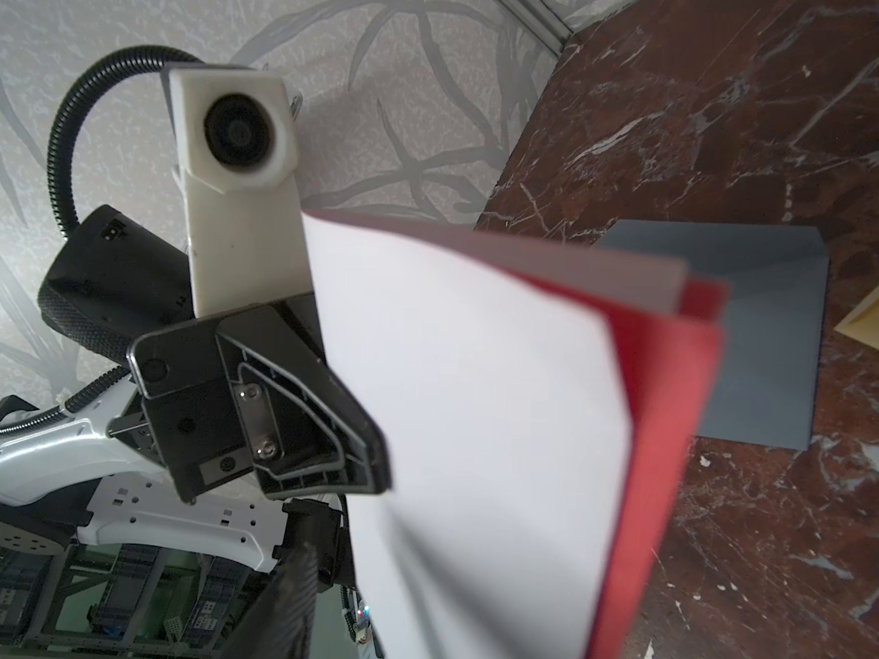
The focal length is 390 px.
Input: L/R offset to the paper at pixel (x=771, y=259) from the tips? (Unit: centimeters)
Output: 22.8 cm to the right or so.
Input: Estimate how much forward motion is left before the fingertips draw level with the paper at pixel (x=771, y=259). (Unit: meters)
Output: Still 0.181 m.
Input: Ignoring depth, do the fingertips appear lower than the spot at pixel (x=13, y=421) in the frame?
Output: Yes.
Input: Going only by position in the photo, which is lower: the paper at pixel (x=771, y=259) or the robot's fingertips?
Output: In the photo, the robot's fingertips appear lower than the paper at pixel (x=771, y=259).
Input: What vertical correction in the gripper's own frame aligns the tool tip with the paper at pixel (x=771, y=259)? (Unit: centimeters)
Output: Go 2.3 cm up.
